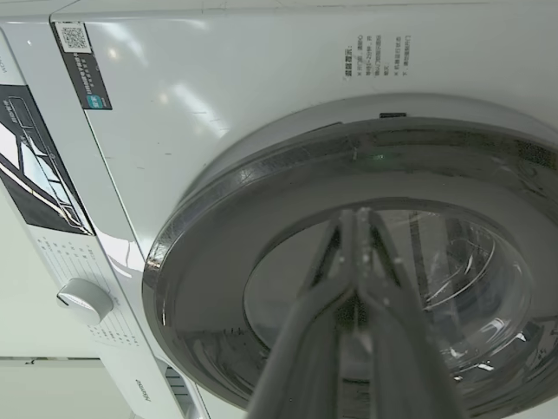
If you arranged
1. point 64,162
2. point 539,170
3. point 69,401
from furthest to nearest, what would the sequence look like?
point 69,401 → point 64,162 → point 539,170

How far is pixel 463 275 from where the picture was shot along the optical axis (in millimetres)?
493

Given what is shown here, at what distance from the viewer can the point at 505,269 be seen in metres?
0.43

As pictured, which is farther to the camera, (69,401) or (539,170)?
(69,401)

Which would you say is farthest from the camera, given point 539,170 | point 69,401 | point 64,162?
point 69,401

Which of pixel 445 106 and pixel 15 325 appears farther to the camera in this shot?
pixel 15 325

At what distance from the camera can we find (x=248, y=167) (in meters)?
0.30

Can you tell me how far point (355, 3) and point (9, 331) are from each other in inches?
70.06

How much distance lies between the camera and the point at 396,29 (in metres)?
0.29

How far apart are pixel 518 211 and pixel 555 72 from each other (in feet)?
0.35

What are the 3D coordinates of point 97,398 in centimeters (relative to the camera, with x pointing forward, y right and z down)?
(145.8, -56.7, 59.6)

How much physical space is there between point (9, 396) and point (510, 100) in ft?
5.71

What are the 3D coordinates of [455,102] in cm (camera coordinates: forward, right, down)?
(29.3, 12.6, -7.7)

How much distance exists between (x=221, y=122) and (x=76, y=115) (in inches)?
4.43

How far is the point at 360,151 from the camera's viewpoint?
0.28 meters

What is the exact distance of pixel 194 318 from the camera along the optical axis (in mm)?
443

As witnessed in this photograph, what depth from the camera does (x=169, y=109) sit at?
1.134 ft

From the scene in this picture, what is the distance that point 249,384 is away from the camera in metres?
0.53

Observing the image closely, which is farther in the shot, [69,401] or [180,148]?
[69,401]

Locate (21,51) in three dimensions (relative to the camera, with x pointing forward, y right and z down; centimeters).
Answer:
(33.1, -18.2, -11.3)

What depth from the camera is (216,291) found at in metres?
0.42

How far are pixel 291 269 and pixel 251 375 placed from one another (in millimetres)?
158

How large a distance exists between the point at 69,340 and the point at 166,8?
62.19 inches
